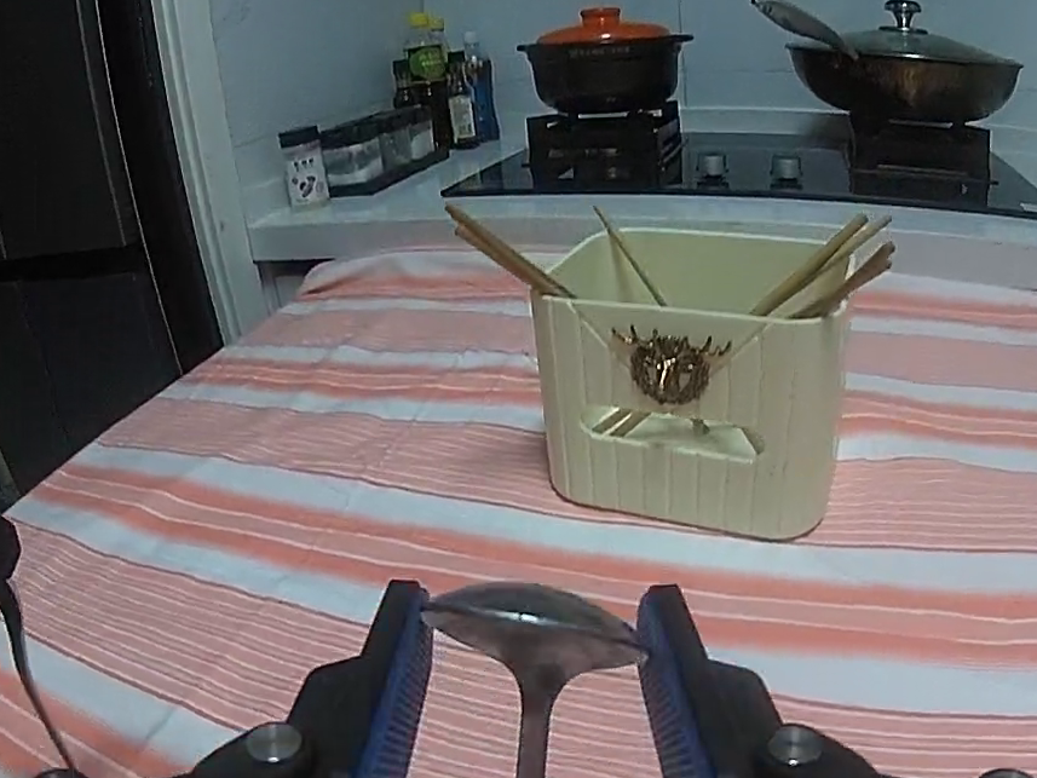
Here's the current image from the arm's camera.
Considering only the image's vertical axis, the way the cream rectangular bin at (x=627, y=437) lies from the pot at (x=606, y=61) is down.
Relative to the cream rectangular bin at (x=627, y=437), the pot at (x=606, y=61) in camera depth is farther.
